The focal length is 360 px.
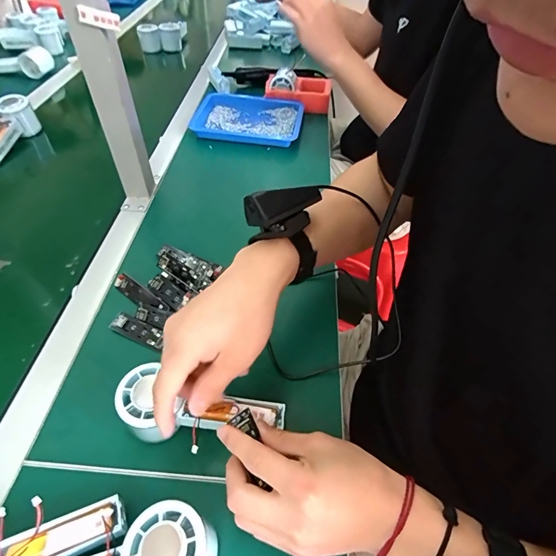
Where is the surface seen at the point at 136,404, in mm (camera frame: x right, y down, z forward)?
(-122, 109, 307)

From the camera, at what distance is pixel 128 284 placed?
0.456 m

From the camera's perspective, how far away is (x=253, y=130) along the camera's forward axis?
2.436 ft

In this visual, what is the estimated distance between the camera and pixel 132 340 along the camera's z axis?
412mm

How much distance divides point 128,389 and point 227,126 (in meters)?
0.611

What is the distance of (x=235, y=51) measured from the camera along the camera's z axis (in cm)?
107.1

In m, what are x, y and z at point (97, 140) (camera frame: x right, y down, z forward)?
(-0.741, -0.564, 1.465)

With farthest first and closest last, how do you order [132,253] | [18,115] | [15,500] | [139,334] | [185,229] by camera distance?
1. [18,115]
2. [185,229]
3. [132,253]
4. [139,334]
5. [15,500]

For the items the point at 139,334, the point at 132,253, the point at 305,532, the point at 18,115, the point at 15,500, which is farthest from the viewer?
the point at 18,115

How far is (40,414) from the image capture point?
369mm

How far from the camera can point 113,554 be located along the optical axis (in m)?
0.260

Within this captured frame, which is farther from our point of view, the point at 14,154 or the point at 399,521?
the point at 14,154

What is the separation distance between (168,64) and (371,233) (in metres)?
0.990

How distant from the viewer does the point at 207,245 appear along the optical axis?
627 mm

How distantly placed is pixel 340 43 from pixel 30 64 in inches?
29.97

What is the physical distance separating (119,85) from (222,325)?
1.215ft

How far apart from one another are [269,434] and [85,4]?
48.1cm

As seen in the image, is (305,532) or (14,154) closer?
(305,532)

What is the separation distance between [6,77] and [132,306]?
845mm

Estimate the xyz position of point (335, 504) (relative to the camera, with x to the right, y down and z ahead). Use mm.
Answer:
(40, 158, 248)

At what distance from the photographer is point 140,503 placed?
31.7cm

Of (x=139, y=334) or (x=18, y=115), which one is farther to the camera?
(x=18, y=115)

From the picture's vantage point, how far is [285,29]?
3.499 feet
